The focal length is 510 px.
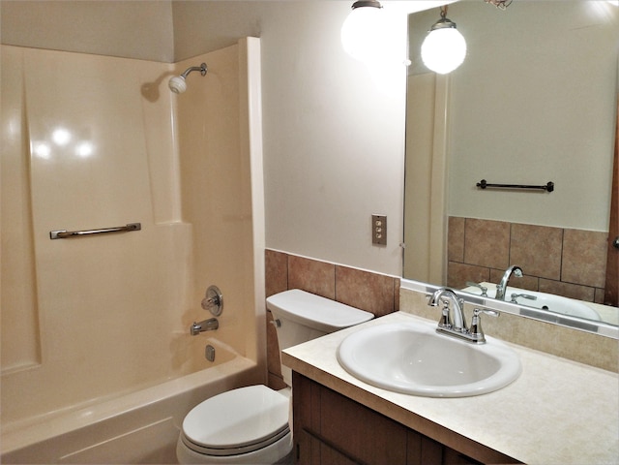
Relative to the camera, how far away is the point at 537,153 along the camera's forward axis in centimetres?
129

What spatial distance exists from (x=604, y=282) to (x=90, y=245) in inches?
82.5

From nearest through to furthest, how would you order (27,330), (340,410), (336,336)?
(340,410), (336,336), (27,330)

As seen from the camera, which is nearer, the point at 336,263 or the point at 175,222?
the point at 336,263

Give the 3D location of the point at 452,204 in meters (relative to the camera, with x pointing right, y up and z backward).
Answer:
(0.42, 0.08, -1.51)

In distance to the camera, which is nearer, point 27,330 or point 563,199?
point 563,199

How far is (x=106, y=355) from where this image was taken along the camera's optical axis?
8.09ft

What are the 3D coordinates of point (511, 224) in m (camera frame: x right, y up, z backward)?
(0.54, 0.02, -1.36)

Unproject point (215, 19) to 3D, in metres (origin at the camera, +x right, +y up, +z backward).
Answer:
(-0.42, 0.95, -2.27)

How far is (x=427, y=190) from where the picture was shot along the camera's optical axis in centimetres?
155

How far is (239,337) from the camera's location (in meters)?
2.31

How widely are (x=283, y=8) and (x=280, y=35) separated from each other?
10 cm

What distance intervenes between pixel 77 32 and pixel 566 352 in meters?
2.34

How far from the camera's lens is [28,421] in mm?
2230

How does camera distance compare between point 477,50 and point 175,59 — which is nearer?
point 477,50

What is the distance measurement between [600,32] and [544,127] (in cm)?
24

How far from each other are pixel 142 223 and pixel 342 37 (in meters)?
1.47

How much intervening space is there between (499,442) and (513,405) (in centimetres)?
15

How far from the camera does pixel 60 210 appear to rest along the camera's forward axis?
2.30 m

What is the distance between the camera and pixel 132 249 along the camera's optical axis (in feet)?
8.28

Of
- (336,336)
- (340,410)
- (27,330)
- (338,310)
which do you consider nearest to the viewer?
(340,410)

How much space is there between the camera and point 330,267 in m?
1.87

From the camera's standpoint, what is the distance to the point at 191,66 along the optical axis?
2.44m
